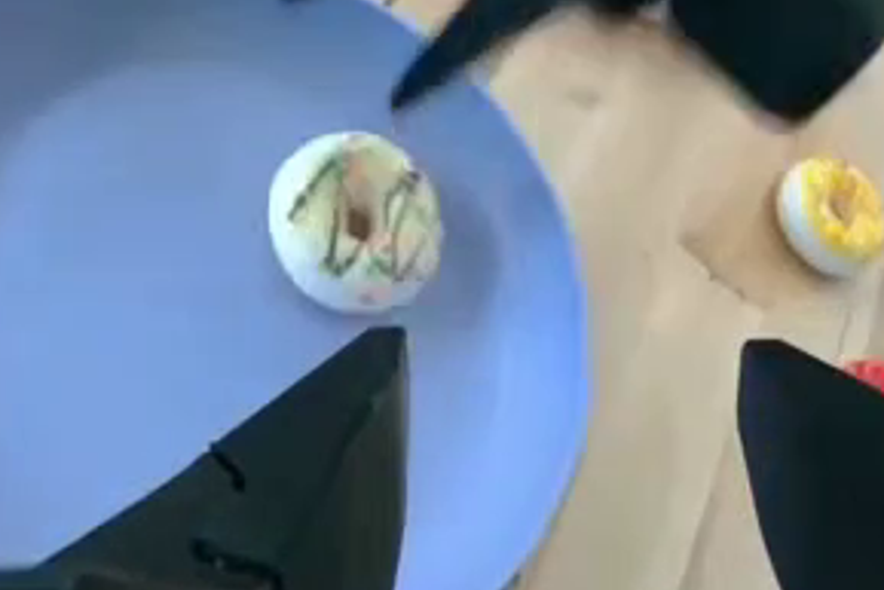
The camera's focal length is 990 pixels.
Input: check: width of the donut < 2 cm?
Output: No
Input: What is the depth value of the donut in cm? Leave out the unit.
Output: 26.8
